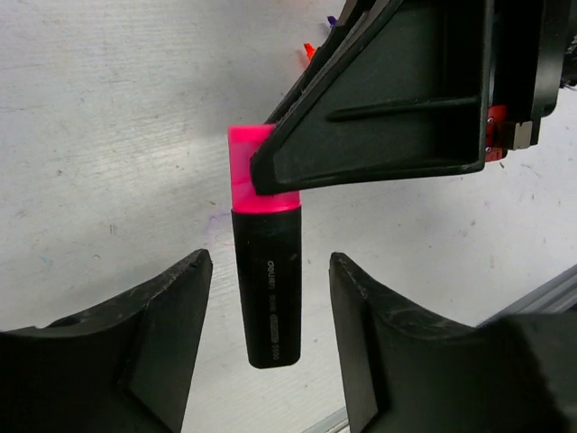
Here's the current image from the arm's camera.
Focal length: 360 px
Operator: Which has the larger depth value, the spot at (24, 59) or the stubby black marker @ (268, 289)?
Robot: The spot at (24, 59), by depth.
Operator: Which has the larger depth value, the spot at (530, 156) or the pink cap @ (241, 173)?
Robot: The spot at (530, 156), by depth.
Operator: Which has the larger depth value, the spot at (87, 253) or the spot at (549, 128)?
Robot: The spot at (549, 128), by depth.
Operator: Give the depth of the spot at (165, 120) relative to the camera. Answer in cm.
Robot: The depth is 23.3 centimeters.
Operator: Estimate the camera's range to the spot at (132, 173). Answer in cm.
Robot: Somewhere near 22.7 centimeters.
